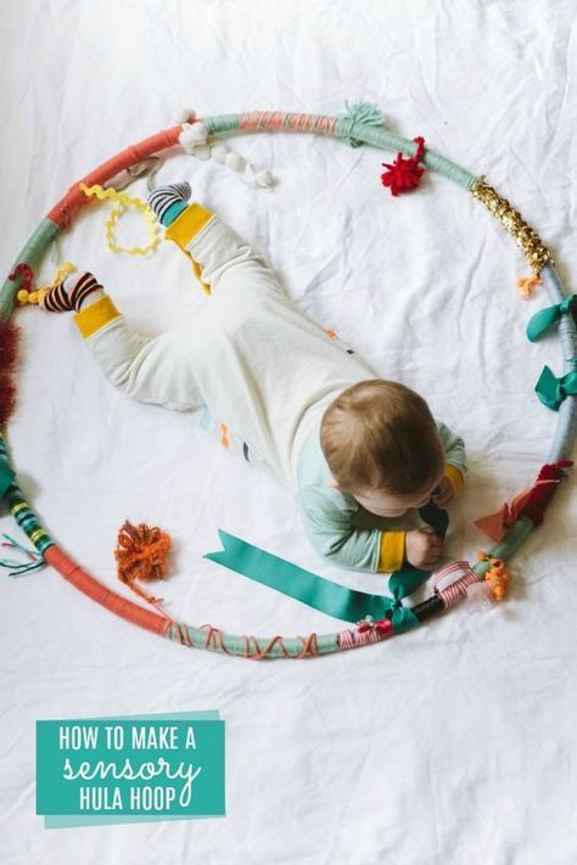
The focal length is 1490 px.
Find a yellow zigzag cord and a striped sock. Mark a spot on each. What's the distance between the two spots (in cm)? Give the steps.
Yellow zigzag cord: at (118, 213), depth ≈ 232.7 cm
Striped sock: at (72, 293), depth ≈ 219.7 cm
Offset in the image plane ≈ 14.7 cm
Depth offset = 232.7 − 219.7 = 13.0 cm
Distance = √(offset in the image plane² + depth offset²) = √(14.7² + 13.0²) = 19.6 cm
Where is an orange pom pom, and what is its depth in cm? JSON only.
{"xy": [141, 556], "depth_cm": 202.5}
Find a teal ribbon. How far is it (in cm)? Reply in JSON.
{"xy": [326, 588], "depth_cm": 197.0}
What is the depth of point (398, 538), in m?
1.939
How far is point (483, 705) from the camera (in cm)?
187.5
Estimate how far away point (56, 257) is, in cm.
231.7
